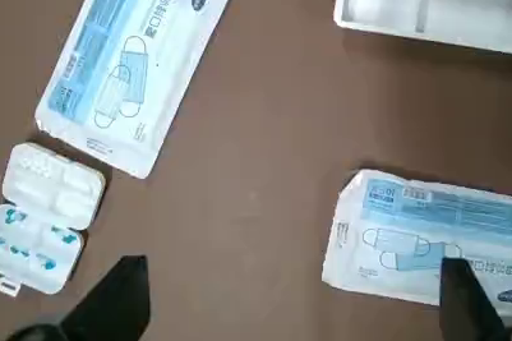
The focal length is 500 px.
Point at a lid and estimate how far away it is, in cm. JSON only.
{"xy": [59, 189], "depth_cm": 56.8}
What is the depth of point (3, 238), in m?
0.576
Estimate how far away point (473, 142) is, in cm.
56.8
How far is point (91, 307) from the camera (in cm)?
11.0
